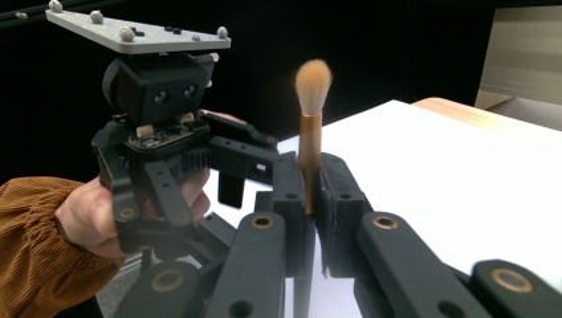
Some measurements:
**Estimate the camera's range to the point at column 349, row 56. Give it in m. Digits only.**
1.116

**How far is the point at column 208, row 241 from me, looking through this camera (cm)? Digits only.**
11.9

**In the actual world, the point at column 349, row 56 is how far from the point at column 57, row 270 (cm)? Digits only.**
111.0

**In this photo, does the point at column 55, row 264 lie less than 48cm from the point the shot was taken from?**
yes

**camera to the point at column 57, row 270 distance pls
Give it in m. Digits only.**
0.214

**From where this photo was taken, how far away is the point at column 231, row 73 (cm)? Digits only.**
98.7

